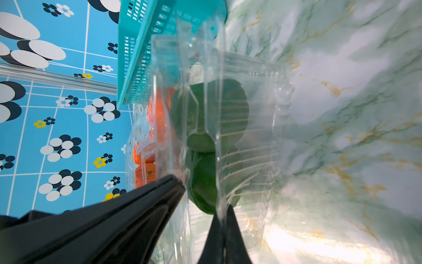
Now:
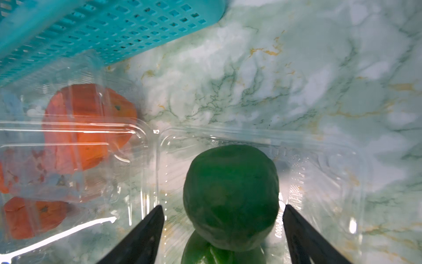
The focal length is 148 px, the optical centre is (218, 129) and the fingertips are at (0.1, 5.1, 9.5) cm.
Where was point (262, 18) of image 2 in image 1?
[248, 5]
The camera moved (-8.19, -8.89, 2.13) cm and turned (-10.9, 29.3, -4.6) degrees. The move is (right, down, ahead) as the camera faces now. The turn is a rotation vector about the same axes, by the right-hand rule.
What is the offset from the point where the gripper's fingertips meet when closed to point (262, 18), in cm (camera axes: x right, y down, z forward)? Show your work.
Match in image 1: (248, 5)
Lens distortion: small
With the camera's turn undone = (248, 5) rotated by (10.9, -29.3, 4.6) degrees = (182, -54)
Shift in x = 182 - 262 = -80 px
Pixels from centre = 182 - 218 = -36 px
Depth = (focal length * move right - pixels from centre * move ahead) / shift = (148 * (-8.19) - (-36) * 2.13) / (-80) = (-1212.12 - (-76.68)) / (-80) = -1135.44 / (-80) = 14.2 cm
Right of the camera ~ 4.1 cm
Down from the camera ~ -9.9 cm
From the fingertips = (right, down, depth) - fingertips = (4.1, -9.9, 14.2) - (0.1, 5.1, 9.5) = (4.0, -15.0, 4.7) cm
Between the fingers? no
